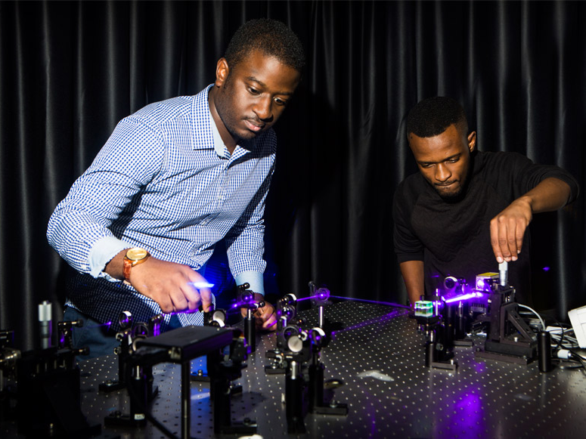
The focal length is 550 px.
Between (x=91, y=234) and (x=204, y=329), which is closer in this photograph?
(x=204, y=329)

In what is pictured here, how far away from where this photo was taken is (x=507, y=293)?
172cm

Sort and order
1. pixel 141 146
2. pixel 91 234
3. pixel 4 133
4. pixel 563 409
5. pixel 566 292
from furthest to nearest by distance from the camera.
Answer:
pixel 566 292 > pixel 4 133 > pixel 141 146 > pixel 91 234 > pixel 563 409

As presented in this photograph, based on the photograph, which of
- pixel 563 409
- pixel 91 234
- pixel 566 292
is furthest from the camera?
pixel 566 292

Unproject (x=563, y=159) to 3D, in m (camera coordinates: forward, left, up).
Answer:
(3.09, -1.50, 0.33)

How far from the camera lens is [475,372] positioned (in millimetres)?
1506

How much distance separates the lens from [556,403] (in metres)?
1.29

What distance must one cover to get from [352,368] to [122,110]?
5.54 ft

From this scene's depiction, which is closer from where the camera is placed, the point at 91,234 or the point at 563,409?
the point at 563,409

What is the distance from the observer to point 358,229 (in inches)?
127

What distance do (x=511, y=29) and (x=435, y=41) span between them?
416 mm

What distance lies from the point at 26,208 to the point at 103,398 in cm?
142

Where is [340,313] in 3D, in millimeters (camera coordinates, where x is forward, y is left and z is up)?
(2268, -195, -385)

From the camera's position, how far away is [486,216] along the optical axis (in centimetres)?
252

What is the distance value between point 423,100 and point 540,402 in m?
1.59

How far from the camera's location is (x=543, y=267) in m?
3.14

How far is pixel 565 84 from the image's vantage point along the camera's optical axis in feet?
10.2

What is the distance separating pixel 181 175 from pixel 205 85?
892 mm

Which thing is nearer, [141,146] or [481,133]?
[141,146]

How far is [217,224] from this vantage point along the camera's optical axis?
88.8 inches

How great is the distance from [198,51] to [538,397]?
2.19m

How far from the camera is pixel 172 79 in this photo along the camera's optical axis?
8.81ft

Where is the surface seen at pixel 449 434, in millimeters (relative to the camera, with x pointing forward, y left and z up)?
(1101, -311, -428)
